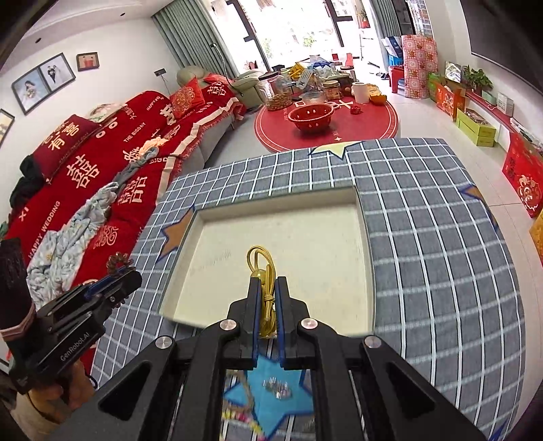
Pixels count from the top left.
Straight-line distance, the surface at [289, 319] to the surface at [223, 266]: 25.3 cm.
Comparing the surface at [324, 133] and the surface at [379, 255], the smaller distance from the camera belongs to the surface at [379, 255].
The depth of the surface at [283, 232] is 31.9 cm.
The camera sees the surface at [339, 250] at a depth of 27.0 cm.
The camera is separated from the surface at [289, 319] by 8.0 cm.
